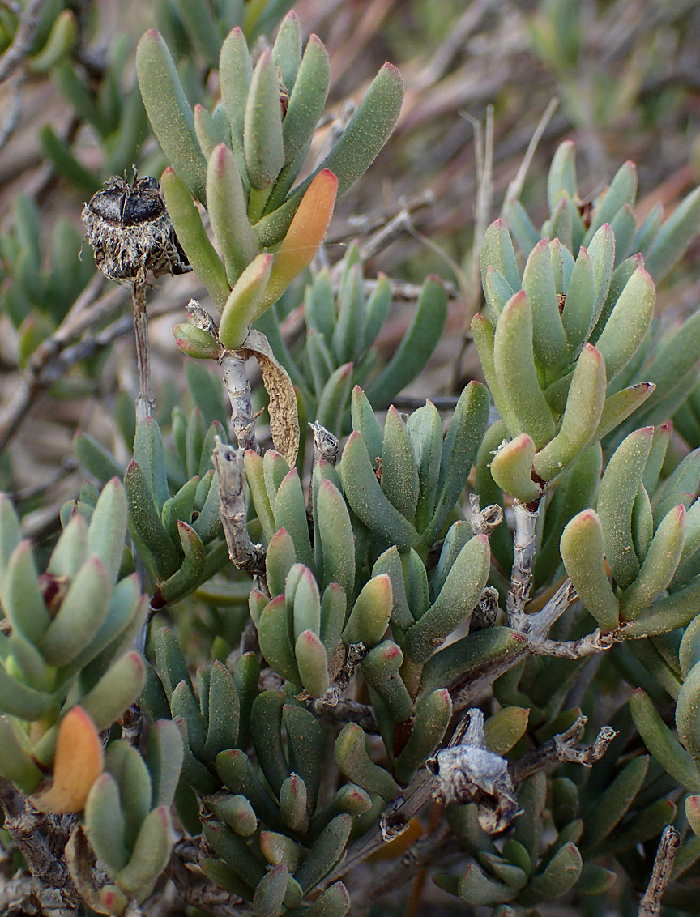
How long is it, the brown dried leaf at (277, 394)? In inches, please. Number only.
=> 0.5
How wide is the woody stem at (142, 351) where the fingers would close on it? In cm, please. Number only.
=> 0.1
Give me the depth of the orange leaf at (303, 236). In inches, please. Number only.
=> 3.9
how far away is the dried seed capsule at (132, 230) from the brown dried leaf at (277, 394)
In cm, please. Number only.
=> 1.9
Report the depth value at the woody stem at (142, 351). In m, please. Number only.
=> 0.117
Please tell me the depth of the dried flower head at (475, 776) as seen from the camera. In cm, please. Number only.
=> 9.7
